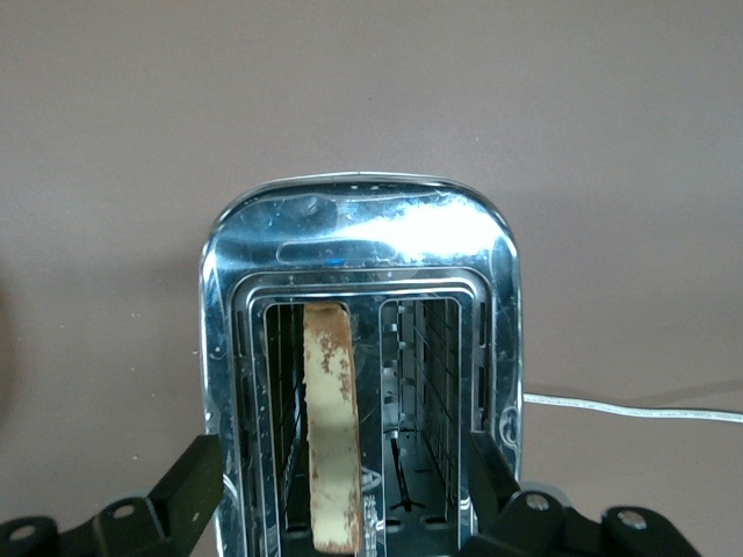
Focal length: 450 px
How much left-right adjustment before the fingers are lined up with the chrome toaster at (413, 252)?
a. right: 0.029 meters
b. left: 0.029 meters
a. right: 0.029 meters
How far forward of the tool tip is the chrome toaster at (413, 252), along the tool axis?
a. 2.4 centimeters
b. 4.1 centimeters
b. 4.1 centimeters
